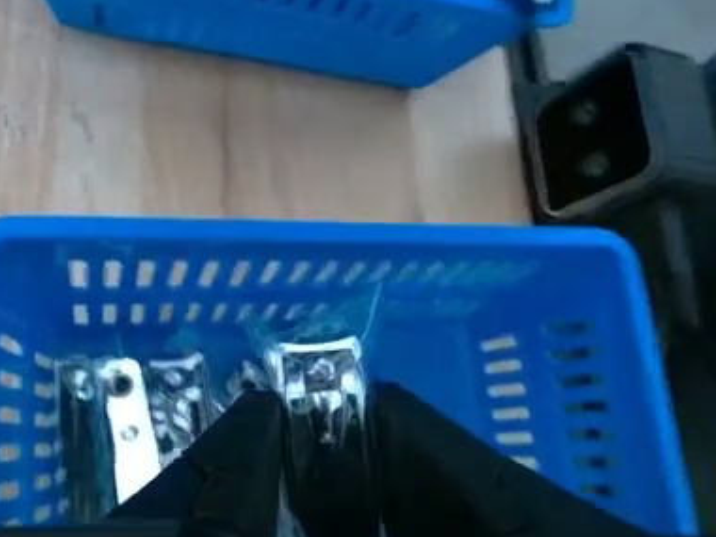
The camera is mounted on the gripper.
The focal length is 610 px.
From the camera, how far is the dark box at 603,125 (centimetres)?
20 cm
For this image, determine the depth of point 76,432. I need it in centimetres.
13 cm
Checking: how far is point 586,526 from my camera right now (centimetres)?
6 cm
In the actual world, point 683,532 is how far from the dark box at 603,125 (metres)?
0.12 m
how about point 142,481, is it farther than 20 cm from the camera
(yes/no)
no
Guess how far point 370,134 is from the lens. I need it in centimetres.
22 cm
